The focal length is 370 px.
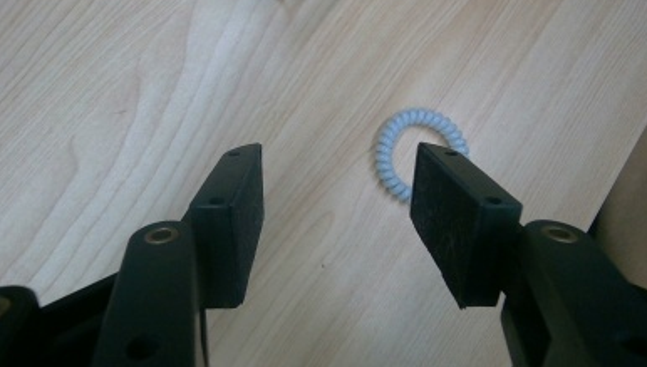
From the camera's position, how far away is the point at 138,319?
5.4cm

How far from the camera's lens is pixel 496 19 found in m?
0.216

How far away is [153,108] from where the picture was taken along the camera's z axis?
0.190 metres

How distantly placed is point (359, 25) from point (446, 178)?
14.5 cm

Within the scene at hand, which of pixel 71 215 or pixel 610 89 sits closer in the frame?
pixel 71 215

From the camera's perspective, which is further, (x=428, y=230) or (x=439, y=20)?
(x=439, y=20)

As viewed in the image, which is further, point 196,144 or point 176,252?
point 196,144

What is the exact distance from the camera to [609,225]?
0.693 ft

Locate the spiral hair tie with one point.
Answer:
[418, 149]

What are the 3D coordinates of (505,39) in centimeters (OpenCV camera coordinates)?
(10.7, -8.5, 21.5)

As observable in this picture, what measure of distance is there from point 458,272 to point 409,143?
0.125 metres

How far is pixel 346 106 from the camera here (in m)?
0.201

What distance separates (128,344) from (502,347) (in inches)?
7.93

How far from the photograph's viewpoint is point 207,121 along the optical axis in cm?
19.2

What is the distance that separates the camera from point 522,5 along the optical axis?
218 mm

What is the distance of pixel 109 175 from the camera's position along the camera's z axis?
0.185 meters

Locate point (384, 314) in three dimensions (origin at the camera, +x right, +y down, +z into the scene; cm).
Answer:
(3.2, 6.9, 19.2)

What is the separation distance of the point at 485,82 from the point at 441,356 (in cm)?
15.3
